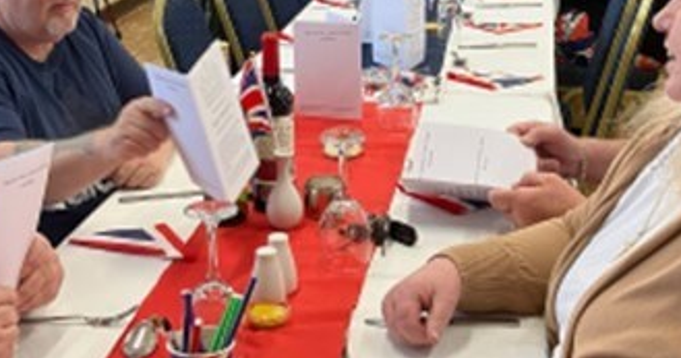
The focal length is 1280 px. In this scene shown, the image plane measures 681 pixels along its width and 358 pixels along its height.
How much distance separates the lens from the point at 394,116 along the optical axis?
114 inches

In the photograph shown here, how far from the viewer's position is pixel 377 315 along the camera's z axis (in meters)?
1.80

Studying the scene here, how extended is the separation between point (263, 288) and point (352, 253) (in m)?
0.26

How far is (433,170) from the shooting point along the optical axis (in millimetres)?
2258

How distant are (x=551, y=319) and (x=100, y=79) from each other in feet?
4.64

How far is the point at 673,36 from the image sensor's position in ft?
4.88

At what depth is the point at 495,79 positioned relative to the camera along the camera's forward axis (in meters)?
3.27

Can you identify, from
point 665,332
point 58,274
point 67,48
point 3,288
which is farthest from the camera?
point 67,48

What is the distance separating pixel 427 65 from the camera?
3.48m

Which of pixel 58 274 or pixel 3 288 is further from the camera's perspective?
pixel 58 274

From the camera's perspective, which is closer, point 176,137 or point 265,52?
point 176,137

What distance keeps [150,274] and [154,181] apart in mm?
491

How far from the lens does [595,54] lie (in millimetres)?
3954

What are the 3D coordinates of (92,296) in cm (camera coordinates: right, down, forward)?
(-37, 18, 190)

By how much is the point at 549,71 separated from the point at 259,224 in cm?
142

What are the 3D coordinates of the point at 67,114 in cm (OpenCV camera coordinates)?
(-58, -14, 270)

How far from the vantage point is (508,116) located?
2.90 metres

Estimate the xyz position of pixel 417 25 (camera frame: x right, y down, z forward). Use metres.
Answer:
(0.20, -0.41, 3.38)

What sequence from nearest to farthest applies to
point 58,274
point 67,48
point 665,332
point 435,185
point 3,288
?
point 665,332, point 3,288, point 58,274, point 435,185, point 67,48

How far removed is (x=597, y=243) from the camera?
1678 mm

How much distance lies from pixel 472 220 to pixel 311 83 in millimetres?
792

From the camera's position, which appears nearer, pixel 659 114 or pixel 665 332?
pixel 665 332

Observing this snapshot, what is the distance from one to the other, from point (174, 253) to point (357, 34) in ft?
3.08
